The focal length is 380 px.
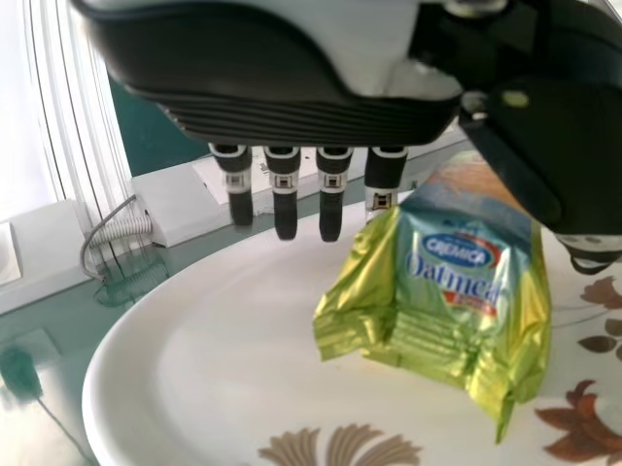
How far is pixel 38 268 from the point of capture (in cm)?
31.9

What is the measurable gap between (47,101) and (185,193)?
21.6 cm

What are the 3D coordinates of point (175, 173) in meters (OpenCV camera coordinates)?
(-0.178, -0.063, 0.446)

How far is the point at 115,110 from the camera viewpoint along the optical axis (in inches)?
16.57

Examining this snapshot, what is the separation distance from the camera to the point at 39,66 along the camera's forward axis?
1.204ft

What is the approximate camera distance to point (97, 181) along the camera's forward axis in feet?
1.363

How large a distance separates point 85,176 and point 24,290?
0.162 meters

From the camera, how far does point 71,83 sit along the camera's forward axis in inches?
15.31

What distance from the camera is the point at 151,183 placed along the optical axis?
1.419 ft

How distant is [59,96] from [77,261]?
213 mm

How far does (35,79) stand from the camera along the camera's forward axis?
367mm

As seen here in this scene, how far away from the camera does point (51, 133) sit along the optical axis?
1.255ft

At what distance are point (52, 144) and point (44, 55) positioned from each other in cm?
11.6

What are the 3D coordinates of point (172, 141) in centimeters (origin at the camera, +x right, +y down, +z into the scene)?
(-18.9, -10.7, 46.1)

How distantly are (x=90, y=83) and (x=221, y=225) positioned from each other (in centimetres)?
25.0

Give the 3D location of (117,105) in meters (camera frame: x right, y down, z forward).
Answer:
(-0.254, -0.150, 0.422)

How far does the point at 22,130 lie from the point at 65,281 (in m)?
0.202

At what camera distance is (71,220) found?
367mm
